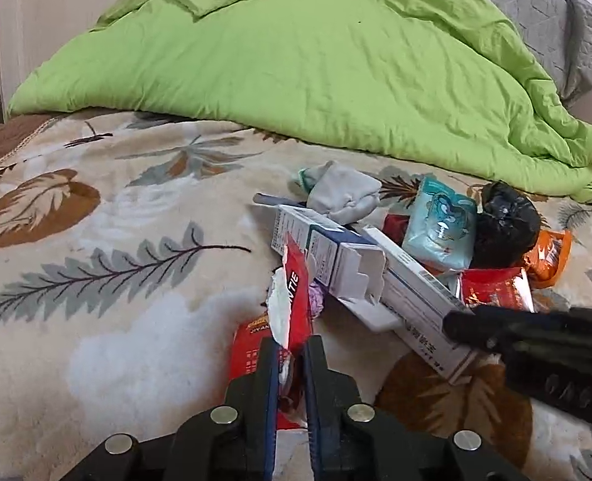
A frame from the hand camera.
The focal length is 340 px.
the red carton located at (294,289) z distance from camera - 133 mm.
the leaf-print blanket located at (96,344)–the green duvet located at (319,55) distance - 487 mm.
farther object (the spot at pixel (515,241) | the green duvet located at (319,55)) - The green duvet located at (319,55).
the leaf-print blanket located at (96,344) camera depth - 164 mm.
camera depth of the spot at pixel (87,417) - 128 mm.
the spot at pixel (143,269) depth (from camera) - 221 mm.
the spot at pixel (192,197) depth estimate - 282 mm.
